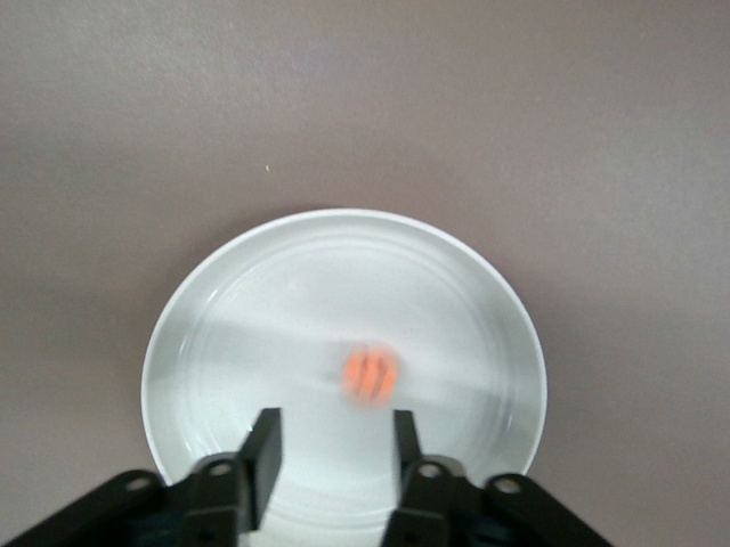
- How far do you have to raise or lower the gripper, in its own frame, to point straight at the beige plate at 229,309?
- 0.036 meters up.
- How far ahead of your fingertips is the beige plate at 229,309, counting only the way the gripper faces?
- 0.061 meters.
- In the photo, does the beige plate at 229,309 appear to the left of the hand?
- Yes.
